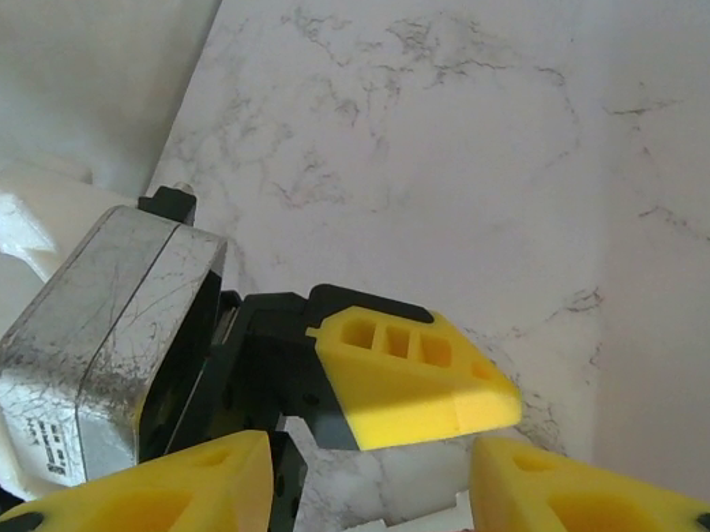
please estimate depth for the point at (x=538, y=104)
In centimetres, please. 22.0cm
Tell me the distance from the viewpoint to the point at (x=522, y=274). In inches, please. 8.2in
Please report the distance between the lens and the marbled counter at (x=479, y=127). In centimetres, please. 24.1cm
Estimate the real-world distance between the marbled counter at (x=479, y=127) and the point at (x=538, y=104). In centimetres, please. 3.0cm
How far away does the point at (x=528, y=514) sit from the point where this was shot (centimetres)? 6.4cm
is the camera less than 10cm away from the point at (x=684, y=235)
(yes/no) No
